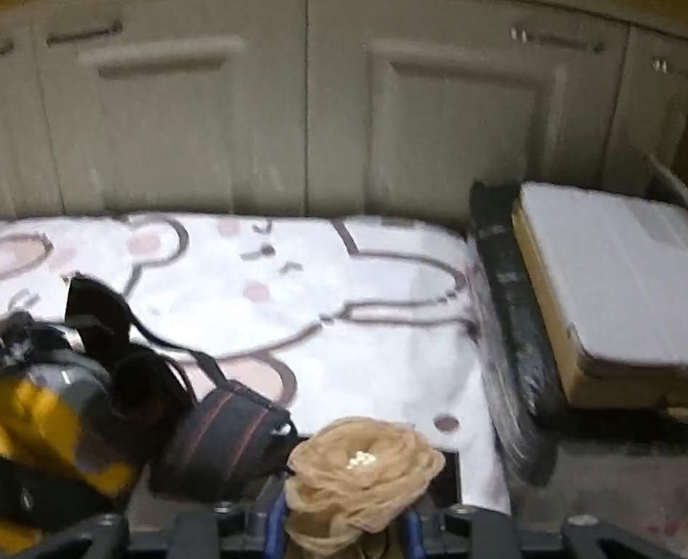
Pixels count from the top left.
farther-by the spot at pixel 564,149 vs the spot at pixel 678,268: 0.206 m
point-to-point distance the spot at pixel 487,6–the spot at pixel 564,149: 0.183 m
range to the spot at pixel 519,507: 0.359 m
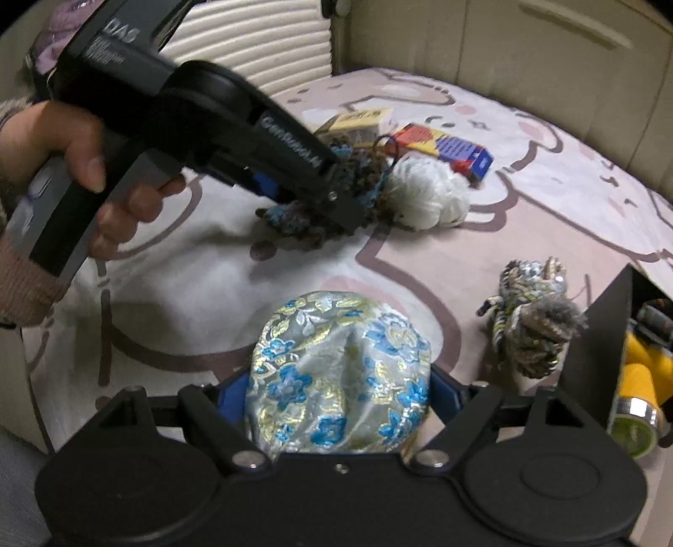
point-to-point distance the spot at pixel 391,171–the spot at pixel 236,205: 0.137 m
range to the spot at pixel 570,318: 0.118 m
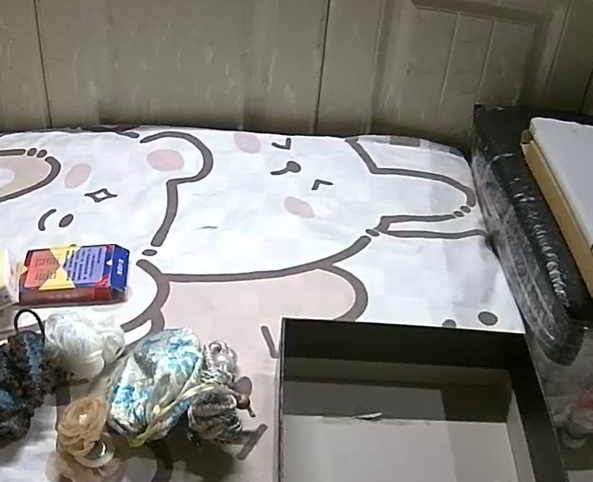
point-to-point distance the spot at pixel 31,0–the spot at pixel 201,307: 0.441 m
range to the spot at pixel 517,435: 0.473 m
